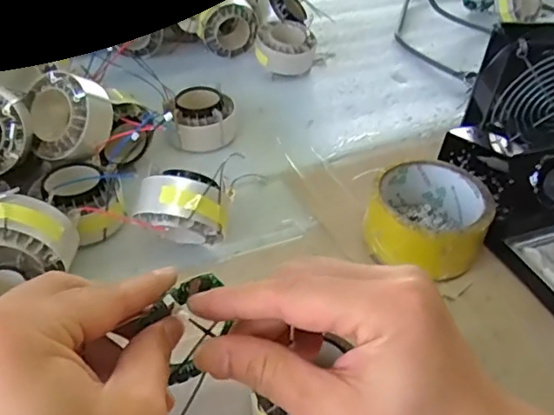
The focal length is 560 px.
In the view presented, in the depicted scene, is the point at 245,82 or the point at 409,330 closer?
the point at 409,330

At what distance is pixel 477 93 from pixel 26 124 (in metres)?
0.375

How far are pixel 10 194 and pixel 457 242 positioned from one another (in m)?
0.293

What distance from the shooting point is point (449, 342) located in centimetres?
21.4

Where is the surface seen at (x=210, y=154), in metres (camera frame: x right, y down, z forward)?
(-0.062, -0.049, 0.520)

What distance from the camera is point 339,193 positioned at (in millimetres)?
470

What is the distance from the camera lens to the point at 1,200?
34.6 cm

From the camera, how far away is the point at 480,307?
1.256ft

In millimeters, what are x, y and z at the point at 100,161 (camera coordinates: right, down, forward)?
(-138, -36, 435)

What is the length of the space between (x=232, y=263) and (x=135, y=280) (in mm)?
172

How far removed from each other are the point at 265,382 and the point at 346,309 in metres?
0.047

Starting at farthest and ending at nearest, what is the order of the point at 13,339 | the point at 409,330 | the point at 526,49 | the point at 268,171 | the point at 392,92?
the point at 392,92, the point at 268,171, the point at 526,49, the point at 409,330, the point at 13,339

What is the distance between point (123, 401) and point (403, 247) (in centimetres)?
25.0

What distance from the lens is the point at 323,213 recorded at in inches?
17.82

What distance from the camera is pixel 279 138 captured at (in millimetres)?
535

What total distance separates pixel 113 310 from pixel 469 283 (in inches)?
10.66

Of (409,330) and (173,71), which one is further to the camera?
(173,71)

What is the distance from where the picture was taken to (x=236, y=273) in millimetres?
392

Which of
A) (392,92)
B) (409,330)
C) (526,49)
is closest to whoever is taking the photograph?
(409,330)

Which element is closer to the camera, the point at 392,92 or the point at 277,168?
the point at 277,168

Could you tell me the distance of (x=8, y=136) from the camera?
1.294 ft

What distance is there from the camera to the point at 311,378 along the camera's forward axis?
223 millimetres

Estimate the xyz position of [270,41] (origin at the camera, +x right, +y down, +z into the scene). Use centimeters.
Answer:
(-0.7, -18.2, 61.0)
